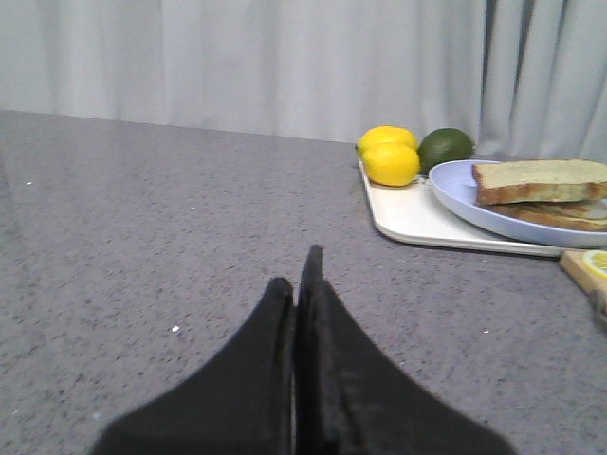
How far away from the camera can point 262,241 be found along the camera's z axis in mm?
444

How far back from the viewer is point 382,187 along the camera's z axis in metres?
0.60

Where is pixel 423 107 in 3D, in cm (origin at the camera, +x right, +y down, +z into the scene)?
(19.9, -16.5, 77.9)

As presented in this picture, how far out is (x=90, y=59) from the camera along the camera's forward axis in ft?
2.42

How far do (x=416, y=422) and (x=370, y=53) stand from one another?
2.402 ft

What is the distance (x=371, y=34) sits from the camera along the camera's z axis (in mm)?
724

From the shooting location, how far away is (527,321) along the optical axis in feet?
1.20

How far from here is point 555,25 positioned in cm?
71.2

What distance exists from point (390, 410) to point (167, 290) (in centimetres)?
32.0

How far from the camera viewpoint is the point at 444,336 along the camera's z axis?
1.112ft

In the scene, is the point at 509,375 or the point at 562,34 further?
the point at 562,34

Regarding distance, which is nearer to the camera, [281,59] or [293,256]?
[293,256]

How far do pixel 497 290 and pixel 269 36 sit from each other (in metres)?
0.51

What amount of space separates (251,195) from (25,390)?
317 mm

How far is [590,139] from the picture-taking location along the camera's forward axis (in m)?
0.80

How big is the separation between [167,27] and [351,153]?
340 mm

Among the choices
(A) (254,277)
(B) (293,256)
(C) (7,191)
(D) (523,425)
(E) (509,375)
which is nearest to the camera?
(D) (523,425)

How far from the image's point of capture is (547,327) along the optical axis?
0.36 meters

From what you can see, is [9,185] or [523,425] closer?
[523,425]

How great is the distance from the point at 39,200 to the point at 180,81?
33.7 cm

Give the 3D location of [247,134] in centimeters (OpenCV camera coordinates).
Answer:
(-9.6, -12.2, 78.3)

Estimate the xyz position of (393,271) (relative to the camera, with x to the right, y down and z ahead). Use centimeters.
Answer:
(7.9, 5.8, 41.2)

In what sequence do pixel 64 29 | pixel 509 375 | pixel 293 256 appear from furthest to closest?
pixel 64 29
pixel 293 256
pixel 509 375
